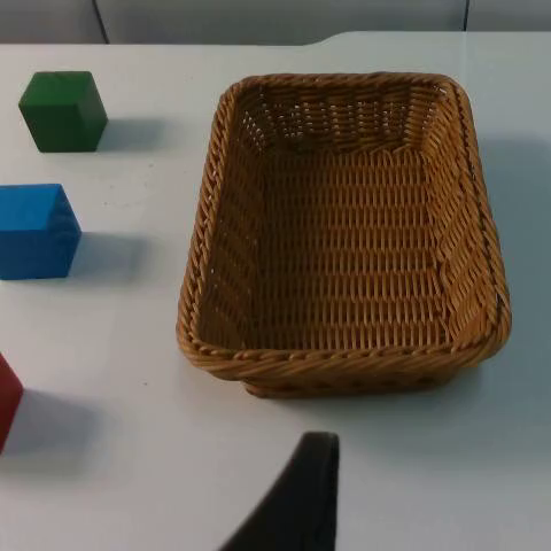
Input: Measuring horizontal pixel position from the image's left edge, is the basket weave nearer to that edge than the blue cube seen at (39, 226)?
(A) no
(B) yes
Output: (A)
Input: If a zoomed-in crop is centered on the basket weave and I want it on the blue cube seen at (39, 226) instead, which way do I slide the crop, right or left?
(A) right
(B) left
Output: (B)
